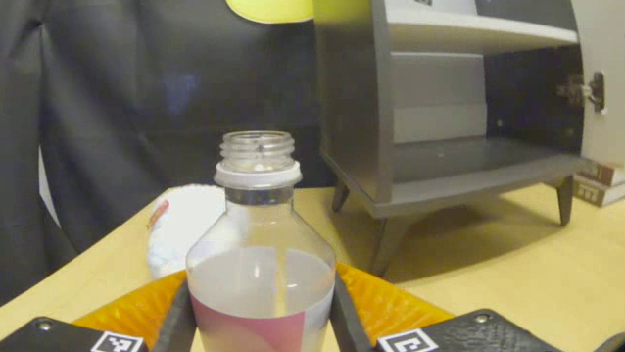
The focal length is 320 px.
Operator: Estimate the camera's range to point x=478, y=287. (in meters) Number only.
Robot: 0.340
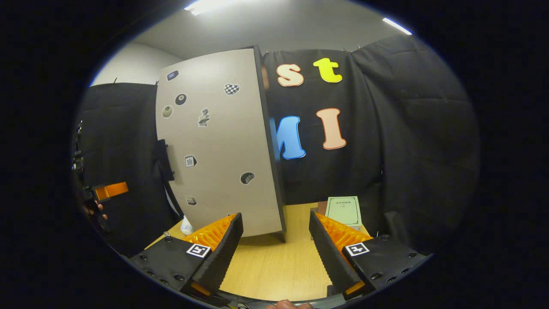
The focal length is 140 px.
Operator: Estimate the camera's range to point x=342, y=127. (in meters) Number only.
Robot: 0.890
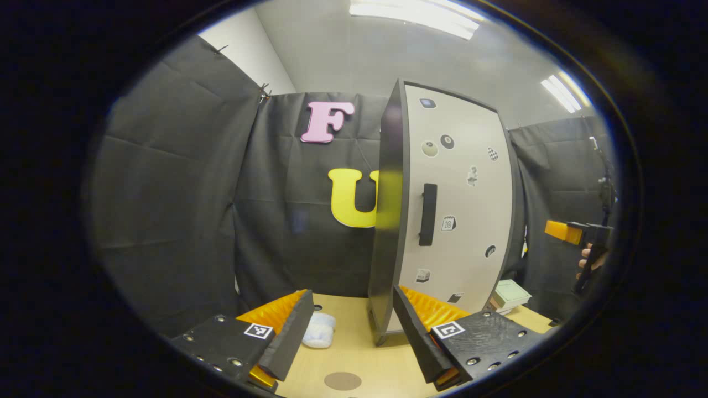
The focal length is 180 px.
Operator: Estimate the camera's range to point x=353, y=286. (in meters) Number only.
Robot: 0.843
